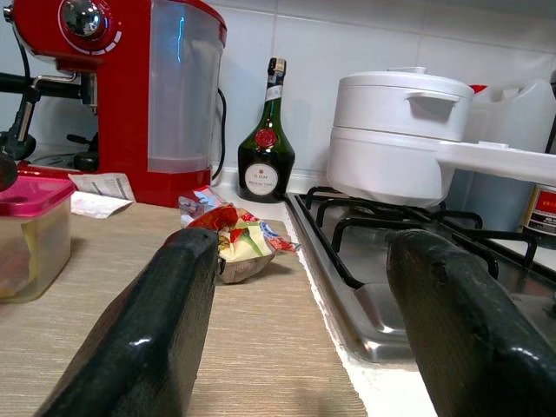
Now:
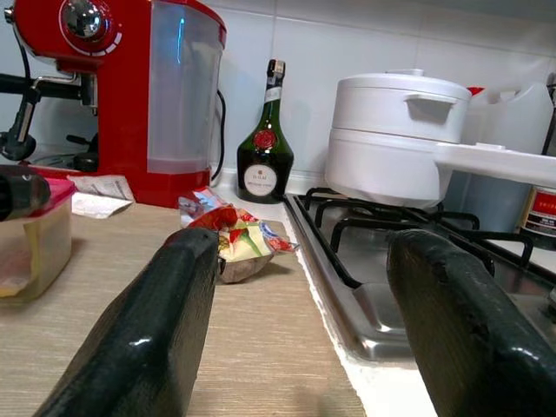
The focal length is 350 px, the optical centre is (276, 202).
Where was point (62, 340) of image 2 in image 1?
[60, 341]
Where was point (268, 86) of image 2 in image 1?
[269, 84]
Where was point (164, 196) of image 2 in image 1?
[164, 196]
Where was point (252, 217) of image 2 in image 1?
[252, 217]
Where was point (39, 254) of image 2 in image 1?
[37, 255]
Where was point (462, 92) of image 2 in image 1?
[465, 90]
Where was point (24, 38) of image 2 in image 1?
[23, 37]
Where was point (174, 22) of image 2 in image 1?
[174, 20]
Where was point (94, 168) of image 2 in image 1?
[94, 167]
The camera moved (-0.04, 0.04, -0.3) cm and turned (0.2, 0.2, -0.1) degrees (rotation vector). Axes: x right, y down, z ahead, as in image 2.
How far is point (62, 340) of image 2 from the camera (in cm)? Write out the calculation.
Match in image 1: (60, 341)
Lens distortion: small
With the camera's turn undone = (60, 341) rotated by (-0.2, -0.2, 0.1) degrees = (58, 342)
Shift in x = 58 − 62 = -4 px, too small to triangulate
Depth by eye ≈ 18.9 cm
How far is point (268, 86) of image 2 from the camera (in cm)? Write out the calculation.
Match in image 1: (269, 84)
Lens distortion: small
With the camera's turn undone = (269, 84) rotated by (-0.2, -0.2, 0.1) degrees = (268, 85)
Shift in y = 85 − 86 = -1 px, too small to triangulate
Depth by eye ≈ 60.1 cm
